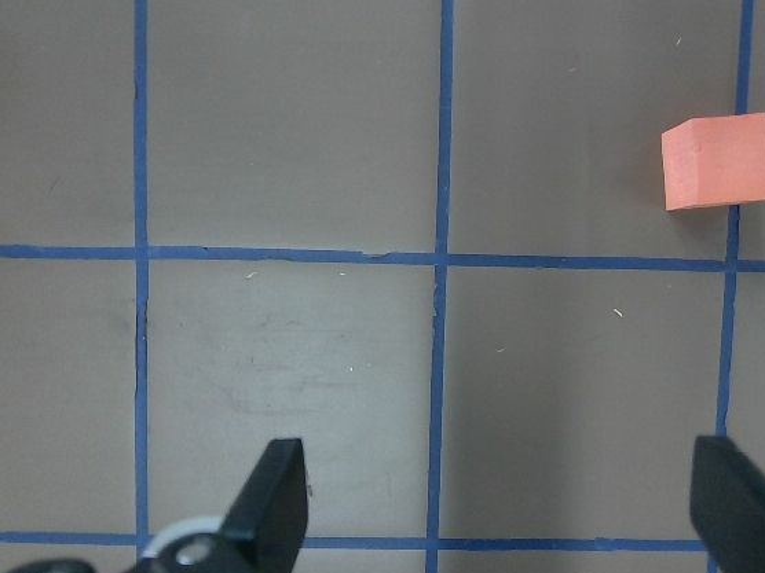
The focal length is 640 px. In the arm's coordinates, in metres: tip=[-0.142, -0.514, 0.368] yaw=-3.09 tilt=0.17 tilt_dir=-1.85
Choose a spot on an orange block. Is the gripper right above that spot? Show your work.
Orange block: pixel (717, 158)
Going straight down, the gripper lands at: (451, 323)
Error right in the image ≈ 0.190 m
Error up in the image ≈ 0.120 m
Image right, in the arm's axes = (cos(yaw), sin(yaw)) = (cos(-3.09), sin(-3.09)) = (-0.999, -0.052)
Image up, in the arm's axes = (-sin(yaw), cos(yaw)) = (0.052, -0.999)
Move = error right × image right + error up × image up = 0.190 × (-0.999, -0.052) + 0.120 × (0.052, -0.999) = (-0.184, -0.130) m
Target = tip + move = (-0.142, -0.514) + (-0.184, -0.130) = (-0.326, -0.644) m
Distance to move = √((-0.184)² + (-0.130)²) = 0.225 m
Lined up (within 0.02 m)? 0.225 ≥ 0.02, so no
